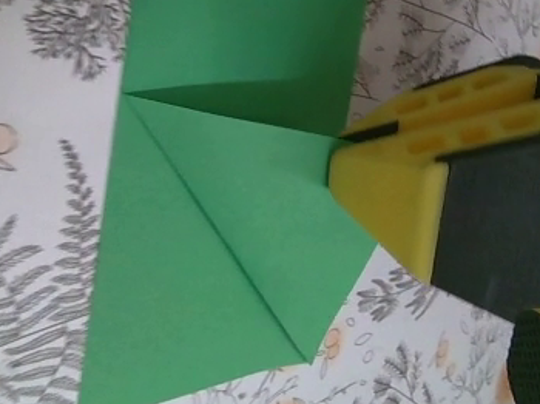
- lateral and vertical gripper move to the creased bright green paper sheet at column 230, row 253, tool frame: 0.4cm right, then 5.0cm down
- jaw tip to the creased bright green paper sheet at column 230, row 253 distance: 9.9cm
